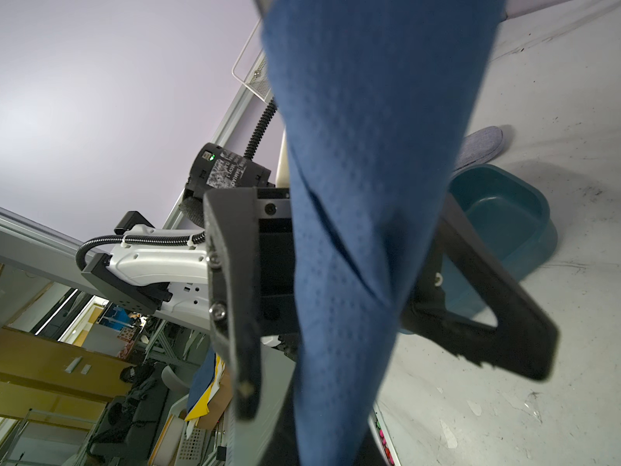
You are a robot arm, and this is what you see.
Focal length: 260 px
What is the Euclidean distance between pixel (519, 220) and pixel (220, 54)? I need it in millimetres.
About 619 millimetres, straight-line.
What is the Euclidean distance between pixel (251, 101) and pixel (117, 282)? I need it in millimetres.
About 431 millimetres, straight-line.
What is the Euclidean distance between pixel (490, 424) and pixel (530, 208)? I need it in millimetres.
About 250 millimetres, straight-line.
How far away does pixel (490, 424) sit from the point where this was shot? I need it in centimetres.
I'd say 28.8 centimetres.
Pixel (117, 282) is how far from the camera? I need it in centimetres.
Approximately 34.8 centimetres.
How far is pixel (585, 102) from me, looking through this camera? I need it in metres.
Roughly 0.350 metres.
